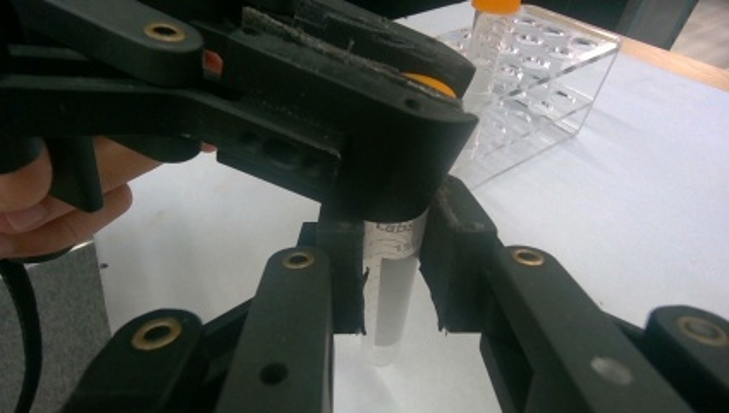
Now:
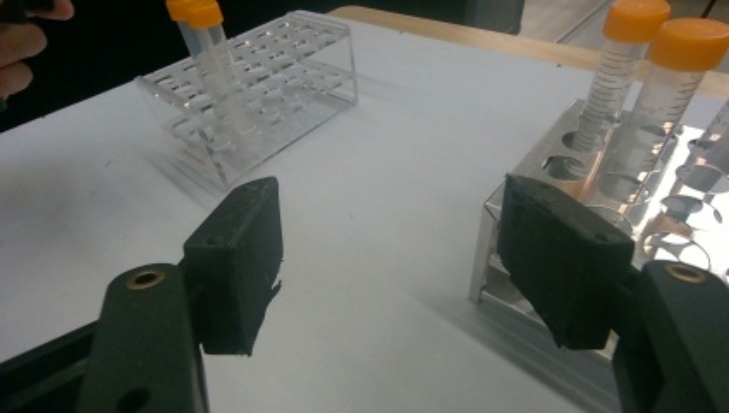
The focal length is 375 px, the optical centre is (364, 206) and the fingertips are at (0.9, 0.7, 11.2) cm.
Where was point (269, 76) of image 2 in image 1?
[519, 91]
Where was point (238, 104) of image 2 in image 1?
[478, 116]
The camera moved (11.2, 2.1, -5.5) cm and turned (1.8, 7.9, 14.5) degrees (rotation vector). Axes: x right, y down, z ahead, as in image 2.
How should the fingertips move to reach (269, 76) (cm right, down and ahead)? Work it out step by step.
Same point in image 1: (519, 91)
Lens distortion: small
With the camera's turn undone = (519, 91) rotated by (-1.8, -7.9, -14.5) degrees = (431, 81)
Disparity in x = 431 − 269 = 162 px
Pixels from centre = 431 − 364 = 67 px
Depth = (focal length × move right − pixels from centre × move ahead) / disparity = (375 × 11.2 − 67 × (-5.5)) / 162 = (4200 − (-368.5)) / 162 = 4568.5 / 162 = 28.2 cm
Right of the camera = (x − centre x) × depth / focal length = (269 − 364) × 28.2 / 375 = -7.1 cm
Down from the camera = (y − centre y) × depth / focal length = (76 − 206) × 28.2 / 375 = -9.8 cm
From the fingertips = (right, down, depth) − fingertips = (-7.1, -9.8, 28.2) − (0.9, 0.7, 11.2) = (-8.0, -10.5, 17.0) cm
Would closing now pinch that exact spot? no
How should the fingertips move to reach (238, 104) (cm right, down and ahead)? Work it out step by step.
Same point in image 1: (478, 116)
Lens distortion: small
With the camera's turn undone = (478, 116) rotated by (-1.8, -7.9, -14.5) degrees = (400, 112)
Disparity in x = 400 − 238 = 162 px
Pixels from centre = 400 − 364 = 36 px
Depth = (focal length × move right − pixels from centre × move ahead) / disparity = (375 × 11.2 − 36 × (-5.5)) / 162 = (4200 − (-198)) / 162 = 4398 / 162 = 27.1 cm
Right of the camera = (x − centre x) × depth / focal length = (238 − 364) × 27.1 / 375 = -9.1 cm
Down from the camera = (y − centre y) × depth / focal length = (104 − 206) × 27.1 / 375 = -7.4 cm
From the fingertips = (right, down, depth) − fingertips = (-9.1, -7.4, 27.1) − (0.9, 0.7, 11.2) = (-10.0, -8.1, 15.9) cm
Would closing now pinch that exact spot? no
